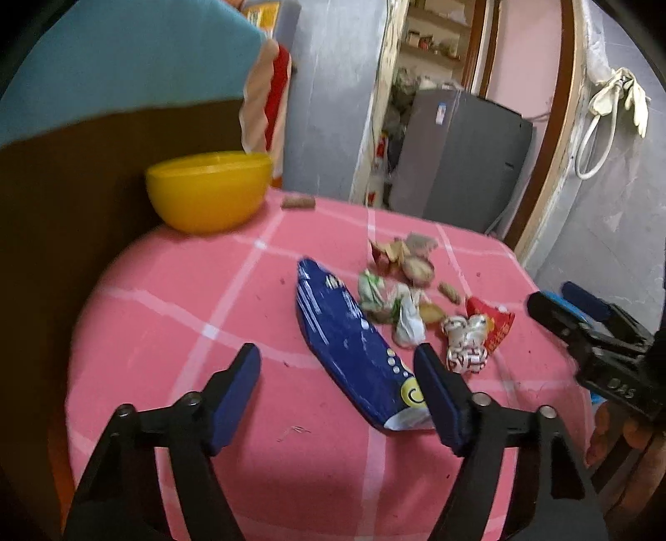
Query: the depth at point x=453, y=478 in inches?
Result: 3.7 inches
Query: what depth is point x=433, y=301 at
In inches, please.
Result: 8.5 inches
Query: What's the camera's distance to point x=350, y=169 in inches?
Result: 26.1 inches
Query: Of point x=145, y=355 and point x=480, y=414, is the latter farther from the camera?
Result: no
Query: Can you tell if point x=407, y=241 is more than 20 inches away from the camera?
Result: no
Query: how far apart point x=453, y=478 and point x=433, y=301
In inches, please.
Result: 6.0 inches
